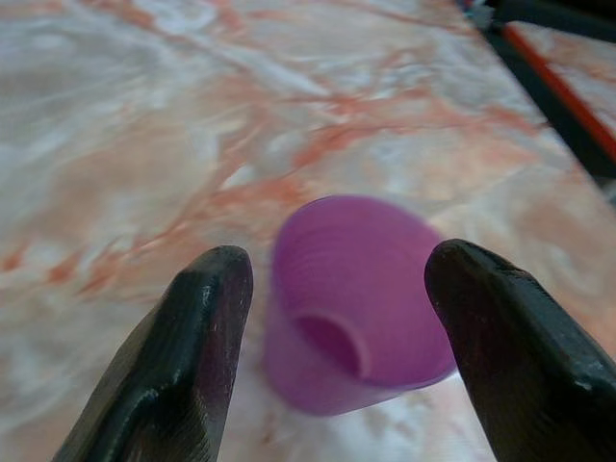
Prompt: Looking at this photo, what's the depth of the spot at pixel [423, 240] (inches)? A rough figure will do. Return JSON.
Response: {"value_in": 6}

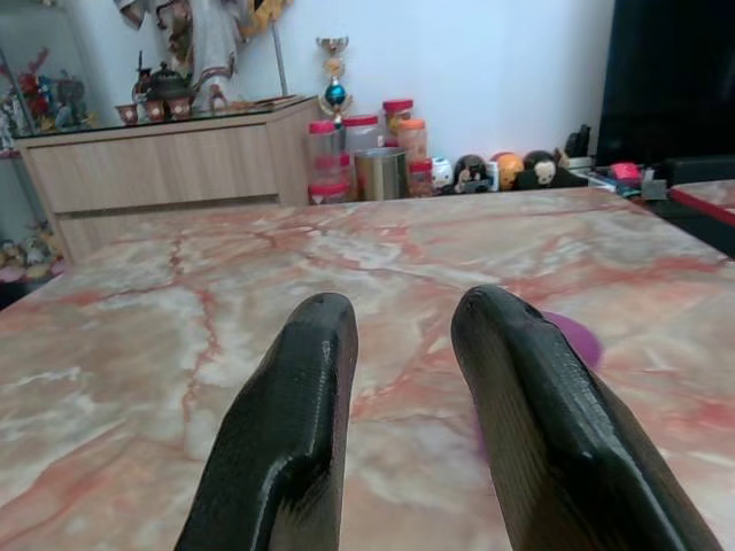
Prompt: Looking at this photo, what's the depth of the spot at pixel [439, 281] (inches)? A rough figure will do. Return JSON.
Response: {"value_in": 21}

